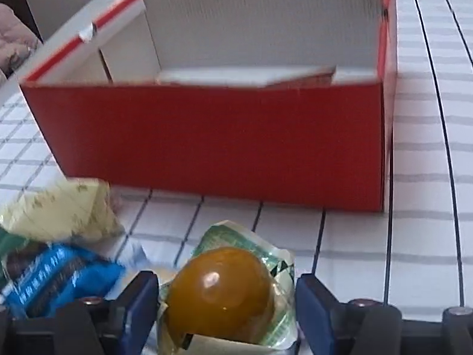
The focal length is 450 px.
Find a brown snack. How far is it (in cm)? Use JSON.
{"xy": [219, 295], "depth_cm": 13.4}
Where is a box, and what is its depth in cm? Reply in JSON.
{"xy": [253, 119], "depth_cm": 27.5}
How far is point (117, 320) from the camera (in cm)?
10.1
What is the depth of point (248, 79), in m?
0.479
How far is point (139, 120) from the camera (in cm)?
31.2
